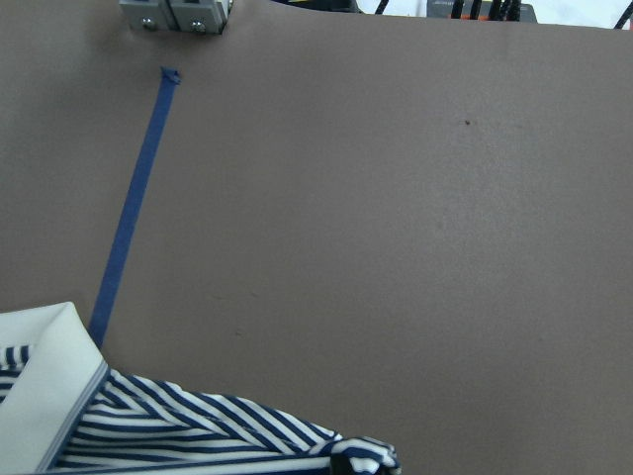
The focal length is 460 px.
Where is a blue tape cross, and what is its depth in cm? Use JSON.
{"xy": [113, 274], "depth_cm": 24.9}
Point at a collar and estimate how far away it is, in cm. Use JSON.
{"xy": [64, 370], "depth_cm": 22.2}
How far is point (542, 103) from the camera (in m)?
0.272
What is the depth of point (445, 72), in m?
0.283
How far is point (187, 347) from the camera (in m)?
0.233
